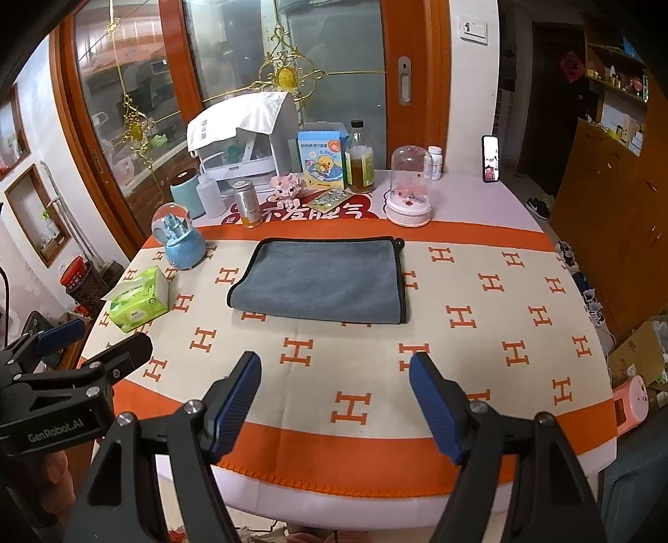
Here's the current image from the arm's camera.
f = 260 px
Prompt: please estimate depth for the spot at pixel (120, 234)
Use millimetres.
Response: 1062 millimetres

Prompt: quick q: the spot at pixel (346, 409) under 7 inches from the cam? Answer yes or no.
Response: no

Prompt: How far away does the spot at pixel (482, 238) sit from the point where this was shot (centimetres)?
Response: 50.7 centimetres

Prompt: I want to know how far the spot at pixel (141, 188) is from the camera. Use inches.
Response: 40.3 inches

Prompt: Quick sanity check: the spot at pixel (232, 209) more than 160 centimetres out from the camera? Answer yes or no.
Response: no

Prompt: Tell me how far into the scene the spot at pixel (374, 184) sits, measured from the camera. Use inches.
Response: 26.1 inches

